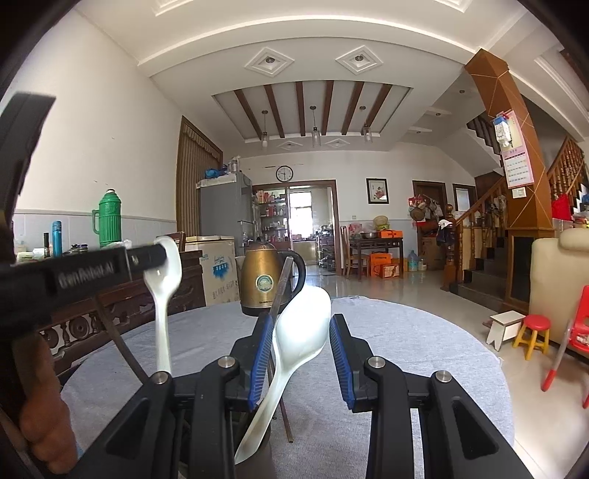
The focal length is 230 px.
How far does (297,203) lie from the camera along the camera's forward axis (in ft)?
16.262

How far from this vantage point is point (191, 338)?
497mm

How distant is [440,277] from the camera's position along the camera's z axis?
355.8 centimetres

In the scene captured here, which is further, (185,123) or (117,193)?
(185,123)

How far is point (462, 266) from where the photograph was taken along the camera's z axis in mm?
2543

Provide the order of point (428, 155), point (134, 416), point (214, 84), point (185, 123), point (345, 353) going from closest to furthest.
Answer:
point (134, 416)
point (345, 353)
point (214, 84)
point (185, 123)
point (428, 155)

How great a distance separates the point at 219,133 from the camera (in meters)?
3.327

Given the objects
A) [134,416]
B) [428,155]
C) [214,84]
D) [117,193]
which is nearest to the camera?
[134,416]

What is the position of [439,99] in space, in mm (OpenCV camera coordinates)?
(2248, -2548, 2384)

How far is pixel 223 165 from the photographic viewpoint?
397.6 cm

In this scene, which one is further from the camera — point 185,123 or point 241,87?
point 185,123

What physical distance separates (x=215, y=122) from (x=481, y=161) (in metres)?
5.701

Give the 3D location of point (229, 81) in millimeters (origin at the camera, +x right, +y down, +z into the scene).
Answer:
(-806, -2089, 1952)

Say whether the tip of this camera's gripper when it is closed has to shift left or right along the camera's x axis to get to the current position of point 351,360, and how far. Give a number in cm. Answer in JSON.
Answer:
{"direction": "right", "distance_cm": 1.9}

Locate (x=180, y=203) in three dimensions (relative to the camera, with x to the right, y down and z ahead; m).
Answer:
(-1.492, -0.703, 2.526)

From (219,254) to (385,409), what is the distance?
231.0 cm

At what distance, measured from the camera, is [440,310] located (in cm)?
207.1

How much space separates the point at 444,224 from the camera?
2.547 meters

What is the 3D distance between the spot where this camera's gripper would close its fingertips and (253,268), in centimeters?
55.3

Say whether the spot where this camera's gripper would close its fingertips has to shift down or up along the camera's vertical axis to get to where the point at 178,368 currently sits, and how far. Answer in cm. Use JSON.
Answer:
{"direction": "down", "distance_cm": 17.0}

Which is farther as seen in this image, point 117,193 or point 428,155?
point 428,155

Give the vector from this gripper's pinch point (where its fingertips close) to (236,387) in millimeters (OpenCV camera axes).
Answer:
(-23, 8, -61)

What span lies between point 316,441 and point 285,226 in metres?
4.783

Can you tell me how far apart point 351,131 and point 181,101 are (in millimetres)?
3045

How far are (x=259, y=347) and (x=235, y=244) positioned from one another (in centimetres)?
307.0

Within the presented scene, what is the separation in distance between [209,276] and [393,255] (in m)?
3.590

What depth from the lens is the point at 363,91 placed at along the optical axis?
2.404m
